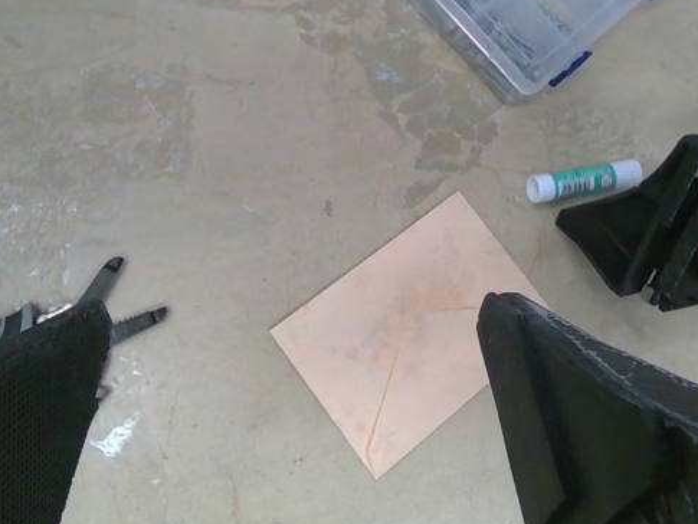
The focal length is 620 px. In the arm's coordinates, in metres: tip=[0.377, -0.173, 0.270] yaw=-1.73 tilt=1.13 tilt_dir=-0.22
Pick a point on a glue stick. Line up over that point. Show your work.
Glue stick: pixel (606, 177)
Spot straight below the gripper: (270, 353)
Error right in the picture ≈ 0.234 m
Error up in the picture ≈ 0.123 m
Picture right, in the arm's axes = (cos(yaw), sin(yaw)) = (cos(-1.73), sin(-1.73)) = (-0.159, -0.987)
Picture up, in the arm's axes = (-sin(yaw), cos(yaw)) = (0.987, -0.159)
Move = error right * picture right + error up * picture up = 0.234 * (-0.159, -0.987) + 0.123 * (0.987, -0.159) = (0.084, -0.251) m
New position = tip + move = (0.377, -0.173) + (0.084, -0.251) = (0.461, -0.424) m
Distance to move = sqrt(0.084^2 + (-0.251)^2) = 0.265 m
Lined up already (within 0.02 m)? 0.265 >= 0.02, so no
